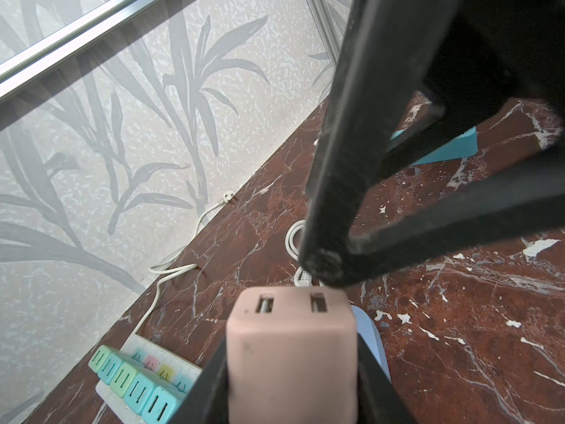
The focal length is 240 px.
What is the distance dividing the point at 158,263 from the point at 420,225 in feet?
2.120

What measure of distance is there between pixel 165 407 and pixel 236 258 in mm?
236

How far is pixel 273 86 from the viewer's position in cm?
66.4

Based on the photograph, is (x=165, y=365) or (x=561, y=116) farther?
(x=165, y=365)

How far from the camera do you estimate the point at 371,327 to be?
210mm

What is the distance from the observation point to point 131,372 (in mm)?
282

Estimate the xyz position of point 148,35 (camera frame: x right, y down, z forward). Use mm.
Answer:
(-270, -335, 500)

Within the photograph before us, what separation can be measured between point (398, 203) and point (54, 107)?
60.3 cm

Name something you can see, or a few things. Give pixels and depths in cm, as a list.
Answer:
- pink plug (292,352): 6.9 cm

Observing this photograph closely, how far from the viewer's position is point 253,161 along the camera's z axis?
26.62 inches

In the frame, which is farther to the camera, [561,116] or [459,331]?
[459,331]

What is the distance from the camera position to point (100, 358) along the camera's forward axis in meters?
0.334

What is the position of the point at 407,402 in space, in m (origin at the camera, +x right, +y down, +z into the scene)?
(0.102, 0.144, 0.187)

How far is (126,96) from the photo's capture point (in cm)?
50.2

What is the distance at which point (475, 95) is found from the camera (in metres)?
0.084

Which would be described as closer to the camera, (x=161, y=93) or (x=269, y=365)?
(x=269, y=365)

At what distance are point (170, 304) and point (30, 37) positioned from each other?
1.569 feet

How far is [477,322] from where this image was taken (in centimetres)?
19.2
